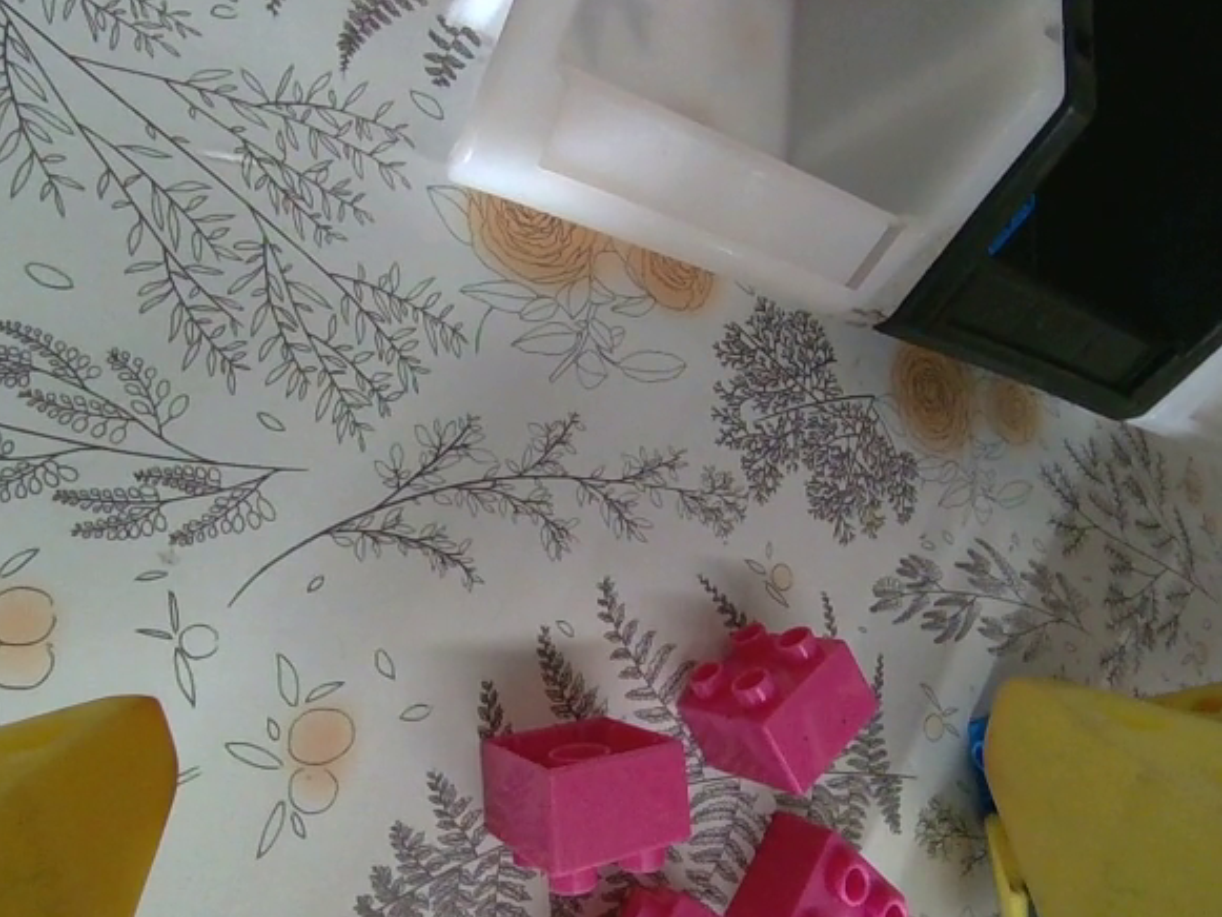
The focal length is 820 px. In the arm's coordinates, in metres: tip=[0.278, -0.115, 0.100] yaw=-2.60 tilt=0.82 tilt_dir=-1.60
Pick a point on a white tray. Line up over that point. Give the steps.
White tray: at (724, 177)
Spot straight below the gripper: (365, 677)
Gap right in the image ≈ 0.062 m
Gap up in the image ≈ 0.104 m
Image right, in the arm's axes = (cos(yaw), sin(yaw)) = (cos(-2.60), sin(-2.60)) = (-0.857, -0.516)
Image up, in the arm's axes = (-sin(yaw), cos(yaw)) = (0.516, -0.857)
Move = gap right × image right + gap up × image up = 0.062 × (-0.857, -0.516) + 0.104 × (0.516, -0.857) = (0.001, -0.121) m
New position = tip + move = (0.278, -0.115) + (0.001, -0.121) = (0.279, -0.236) m
Distance to move = √(0.001² + (-0.121)²) = 0.121 m
Lined up before moving (within 0.02 m)? 0.121 ≥ 0.02, so no
